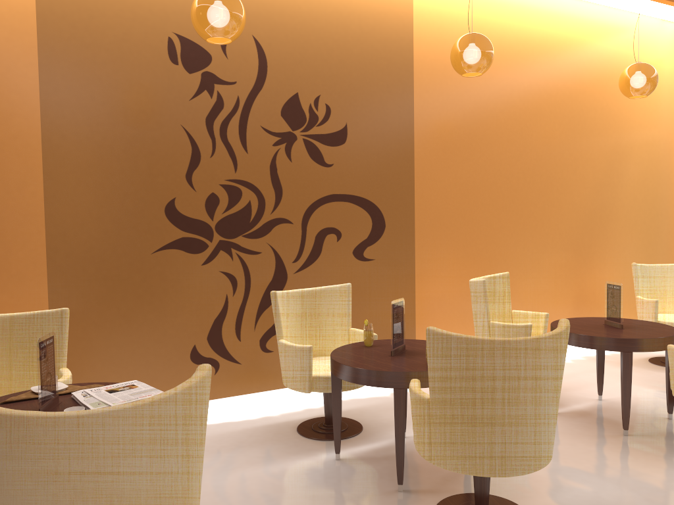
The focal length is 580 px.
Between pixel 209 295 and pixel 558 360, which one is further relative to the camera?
pixel 209 295

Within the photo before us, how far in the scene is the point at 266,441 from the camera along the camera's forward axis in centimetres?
399

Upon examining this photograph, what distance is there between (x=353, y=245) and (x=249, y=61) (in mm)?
1765

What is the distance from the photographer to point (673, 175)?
729 cm

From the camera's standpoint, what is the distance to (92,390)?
278 cm

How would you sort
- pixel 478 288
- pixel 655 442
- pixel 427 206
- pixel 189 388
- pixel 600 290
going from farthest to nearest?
pixel 600 290
pixel 427 206
pixel 478 288
pixel 655 442
pixel 189 388

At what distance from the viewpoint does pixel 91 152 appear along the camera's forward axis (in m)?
4.13

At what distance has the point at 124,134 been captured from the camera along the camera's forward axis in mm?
4230

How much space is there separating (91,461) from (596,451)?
10.6 feet

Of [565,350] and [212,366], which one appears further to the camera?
[212,366]

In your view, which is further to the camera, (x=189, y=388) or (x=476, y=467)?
(x=476, y=467)

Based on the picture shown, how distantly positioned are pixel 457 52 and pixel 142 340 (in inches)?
120

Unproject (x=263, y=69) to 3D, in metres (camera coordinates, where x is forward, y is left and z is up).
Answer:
(4.70, 0.59, 1.48)

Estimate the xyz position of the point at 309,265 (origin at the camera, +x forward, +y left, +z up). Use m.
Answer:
(4.97, 0.23, -0.11)

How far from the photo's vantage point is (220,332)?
462cm

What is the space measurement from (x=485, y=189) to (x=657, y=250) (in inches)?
113

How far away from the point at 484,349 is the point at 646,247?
5.57m

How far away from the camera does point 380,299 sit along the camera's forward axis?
5.32 meters

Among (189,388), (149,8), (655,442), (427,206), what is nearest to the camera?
(189,388)

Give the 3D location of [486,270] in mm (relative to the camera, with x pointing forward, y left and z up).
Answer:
(5902, -1507, -183)

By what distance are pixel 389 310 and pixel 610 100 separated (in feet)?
12.2

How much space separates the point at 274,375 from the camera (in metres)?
4.86

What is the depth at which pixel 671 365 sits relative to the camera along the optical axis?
371 centimetres
